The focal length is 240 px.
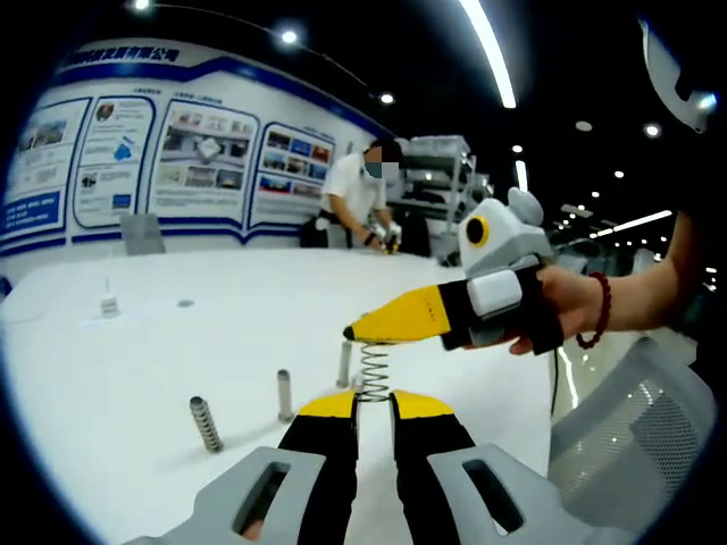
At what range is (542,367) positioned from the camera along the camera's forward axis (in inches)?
13.57

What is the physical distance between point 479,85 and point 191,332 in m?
3.304

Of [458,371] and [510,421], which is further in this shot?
[458,371]

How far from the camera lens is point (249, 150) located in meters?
1.838

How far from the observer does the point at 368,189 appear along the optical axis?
1592 millimetres

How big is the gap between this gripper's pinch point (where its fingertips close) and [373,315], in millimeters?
40

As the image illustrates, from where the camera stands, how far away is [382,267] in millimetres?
1116

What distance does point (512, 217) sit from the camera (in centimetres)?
16.5

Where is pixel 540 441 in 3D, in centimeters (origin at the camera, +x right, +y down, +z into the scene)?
(19.6, 18.7, 17.4)

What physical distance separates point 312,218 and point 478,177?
99.64 inches

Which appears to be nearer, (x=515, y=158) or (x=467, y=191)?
(x=467, y=191)

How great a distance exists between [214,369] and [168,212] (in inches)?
79.36

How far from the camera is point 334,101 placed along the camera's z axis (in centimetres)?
235.6

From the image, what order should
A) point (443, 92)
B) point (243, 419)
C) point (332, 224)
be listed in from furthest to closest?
point (443, 92) → point (332, 224) → point (243, 419)

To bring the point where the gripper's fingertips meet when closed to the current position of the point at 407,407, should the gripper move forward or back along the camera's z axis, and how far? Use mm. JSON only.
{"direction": "back", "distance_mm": 29}

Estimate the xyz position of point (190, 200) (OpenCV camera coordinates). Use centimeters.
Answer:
(-153.1, -66.7, 156.4)

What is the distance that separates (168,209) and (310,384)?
2098 millimetres

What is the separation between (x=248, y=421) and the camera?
0.179m

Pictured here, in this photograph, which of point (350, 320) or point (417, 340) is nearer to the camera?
point (417, 340)

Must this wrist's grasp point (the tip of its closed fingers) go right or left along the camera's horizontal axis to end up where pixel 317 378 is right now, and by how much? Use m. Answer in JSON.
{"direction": "left", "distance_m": 0.067}

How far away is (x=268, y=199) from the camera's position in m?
2.198

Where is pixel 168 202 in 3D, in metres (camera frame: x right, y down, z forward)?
(-1.661, -0.627, 1.406)

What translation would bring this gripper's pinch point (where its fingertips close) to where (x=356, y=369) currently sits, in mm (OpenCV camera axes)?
(-21, 64, 192)

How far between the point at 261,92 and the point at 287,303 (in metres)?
2.383

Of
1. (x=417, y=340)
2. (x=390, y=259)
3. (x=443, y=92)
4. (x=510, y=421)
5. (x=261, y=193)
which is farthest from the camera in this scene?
(x=443, y=92)

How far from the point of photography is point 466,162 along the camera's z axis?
7.443 ft

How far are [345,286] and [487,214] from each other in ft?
1.822
